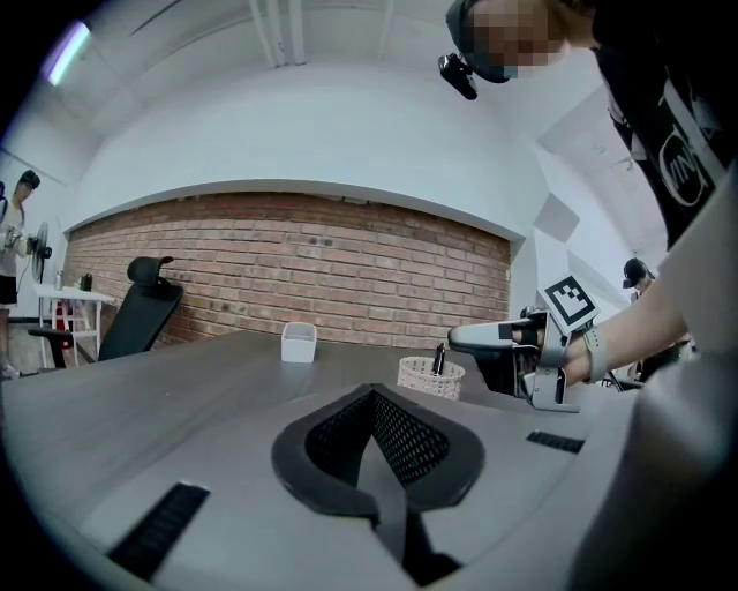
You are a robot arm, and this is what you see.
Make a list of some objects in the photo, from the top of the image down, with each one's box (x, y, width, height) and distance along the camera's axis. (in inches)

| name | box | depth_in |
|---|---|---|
| white plastic container | [281, 322, 36, 40] | 17.0 |
| white woven basket | [398, 357, 67, 42] | 7.7 |

